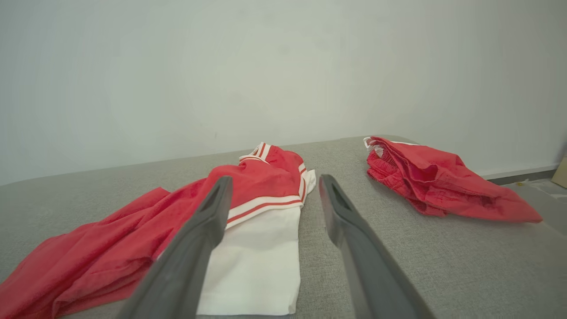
So how far away from us is the spot at (340, 45) in this picture? Reply in plain English.
=> The spot at (340, 45) is at a depth of 55.7 cm.
how far apart the spot at (70, 37) and the spot at (340, 45)
Reply in plain English.
=> Between the spot at (70, 37) and the spot at (340, 45), the distance is 67.4 cm.
Is the spot at (101, 182) at a shallower depth than the spot at (255, 29)? True or false?
=> true
